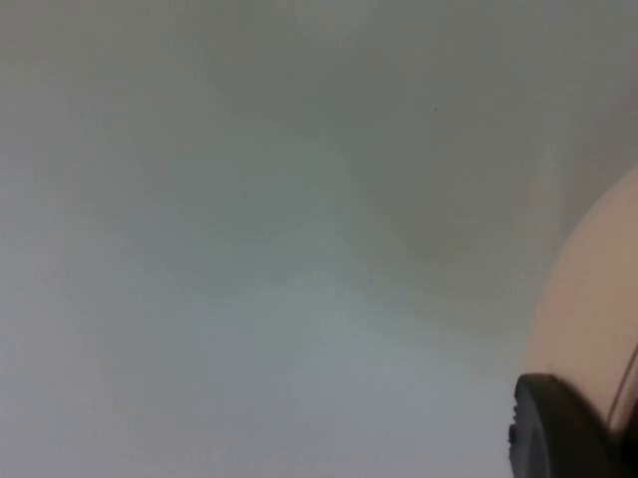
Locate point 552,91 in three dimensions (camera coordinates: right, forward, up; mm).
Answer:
(79, 213, 55)

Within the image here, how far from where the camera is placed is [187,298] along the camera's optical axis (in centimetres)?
21.5

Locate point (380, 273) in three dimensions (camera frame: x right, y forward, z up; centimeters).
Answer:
(2.1, 22.0, -0.8)

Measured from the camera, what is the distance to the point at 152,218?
0.208m

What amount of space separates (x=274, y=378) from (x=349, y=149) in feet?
0.287

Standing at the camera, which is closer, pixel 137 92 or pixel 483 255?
pixel 137 92

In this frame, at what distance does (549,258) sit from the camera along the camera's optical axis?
0.225 m

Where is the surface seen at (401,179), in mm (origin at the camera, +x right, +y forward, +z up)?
(27, 213, 25)

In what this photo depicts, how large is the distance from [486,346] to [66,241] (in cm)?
15.5

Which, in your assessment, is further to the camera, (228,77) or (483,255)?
(483,255)

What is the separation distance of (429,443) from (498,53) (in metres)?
0.145

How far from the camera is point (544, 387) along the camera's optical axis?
0.358ft

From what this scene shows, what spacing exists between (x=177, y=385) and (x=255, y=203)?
7.2 centimetres

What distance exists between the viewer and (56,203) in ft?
0.668

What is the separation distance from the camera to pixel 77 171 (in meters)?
0.202

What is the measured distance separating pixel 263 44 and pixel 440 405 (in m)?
0.145

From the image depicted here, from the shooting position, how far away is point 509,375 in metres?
0.234

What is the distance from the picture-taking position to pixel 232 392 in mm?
224

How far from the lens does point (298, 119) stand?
205 mm

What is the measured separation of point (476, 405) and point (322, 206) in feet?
0.320
